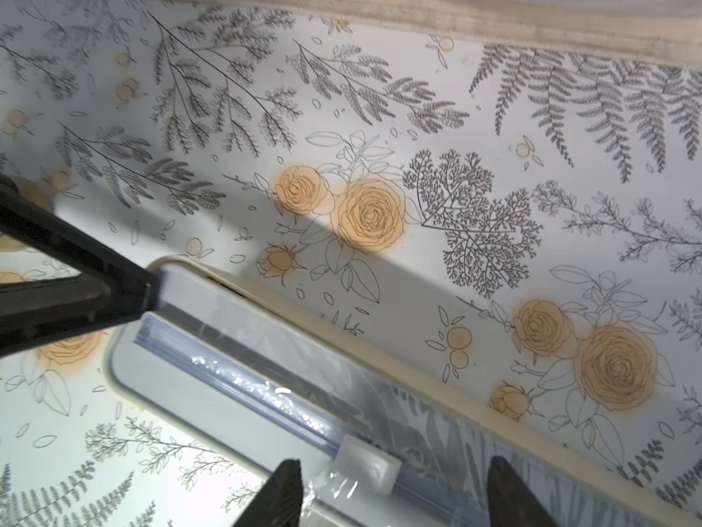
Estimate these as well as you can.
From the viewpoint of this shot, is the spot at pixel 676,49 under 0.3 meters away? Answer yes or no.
Yes.
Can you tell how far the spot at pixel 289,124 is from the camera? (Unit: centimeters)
20.8 centimeters.
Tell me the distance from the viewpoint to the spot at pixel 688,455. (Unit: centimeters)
15.0 centimeters.
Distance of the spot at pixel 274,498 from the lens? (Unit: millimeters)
78 millimeters.
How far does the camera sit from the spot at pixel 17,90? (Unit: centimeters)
23.7 centimeters.
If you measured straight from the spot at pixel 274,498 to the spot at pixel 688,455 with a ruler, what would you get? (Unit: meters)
0.201 meters.
